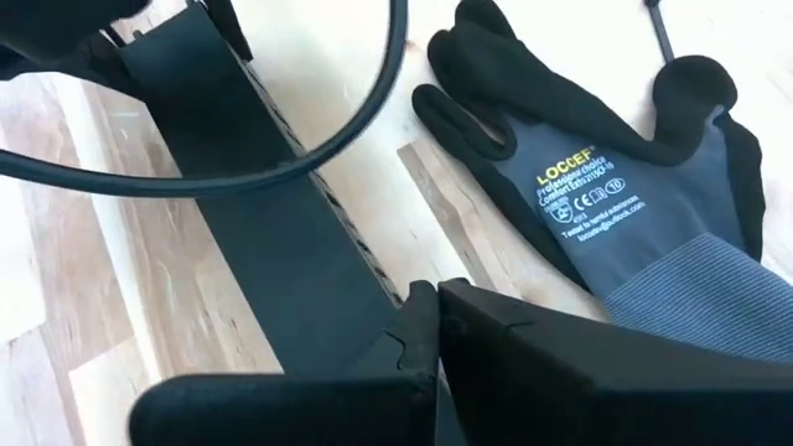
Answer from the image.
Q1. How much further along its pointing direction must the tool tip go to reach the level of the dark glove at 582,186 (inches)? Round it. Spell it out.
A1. four inches

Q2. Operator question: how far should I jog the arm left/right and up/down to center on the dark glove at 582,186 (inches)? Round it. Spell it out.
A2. right by three inches / up by zero inches

